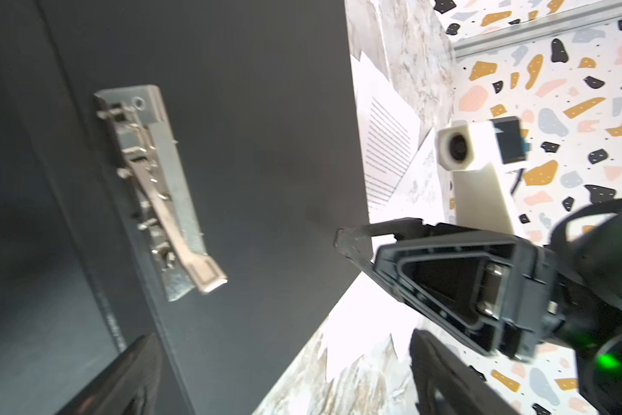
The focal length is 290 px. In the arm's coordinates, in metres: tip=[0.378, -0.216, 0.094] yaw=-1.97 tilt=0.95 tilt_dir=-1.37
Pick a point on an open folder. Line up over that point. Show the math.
Open folder: at (235, 51)
Where the gripper would land: (164, 298)
Gap right in the image ≈ 0.042 m
Gap up in the image ≈ 0.129 m
Image right, in the arm's axes = (cos(yaw), sin(yaw)) = (cos(-1.97), sin(-1.97)) = (-0.389, -0.921)
Image up, in the arm's axes = (-sin(yaw), cos(yaw)) = (0.921, -0.389)
Move = gap right × image right + gap up × image up = 0.042 × (-0.389, -0.921) + 0.129 × (0.921, -0.389) = (0.102, -0.089) m
New position = tip + move = (0.378, -0.216) + (0.102, -0.089) = (0.480, -0.305) m
Length of the move = √(0.102² + (-0.089)²) = 0.135 m
Lined up before the move (within 0.02 m)? 0.135 ≥ 0.02, so no
